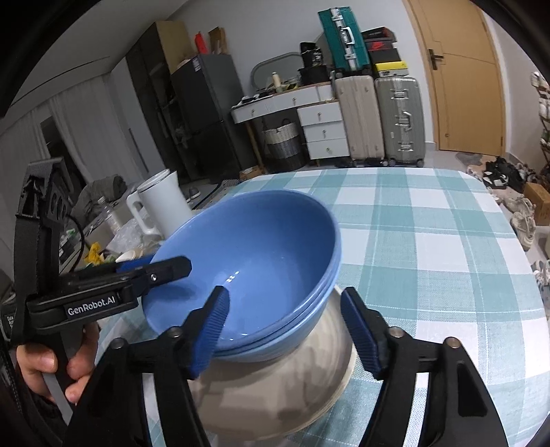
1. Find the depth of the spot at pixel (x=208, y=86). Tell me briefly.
Somewhere near 174 cm.
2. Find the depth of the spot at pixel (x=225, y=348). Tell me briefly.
Somewhere near 10 cm.
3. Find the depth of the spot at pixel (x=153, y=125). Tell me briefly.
Somewhere near 252 cm.
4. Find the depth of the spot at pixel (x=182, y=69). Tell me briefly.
Somewhere near 166 cm.
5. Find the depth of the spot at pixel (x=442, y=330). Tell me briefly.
Somewhere near 17 cm.
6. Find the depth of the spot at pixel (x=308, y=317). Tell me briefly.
Somewhere near 11 cm.
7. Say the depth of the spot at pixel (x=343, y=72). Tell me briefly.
About 134 cm.
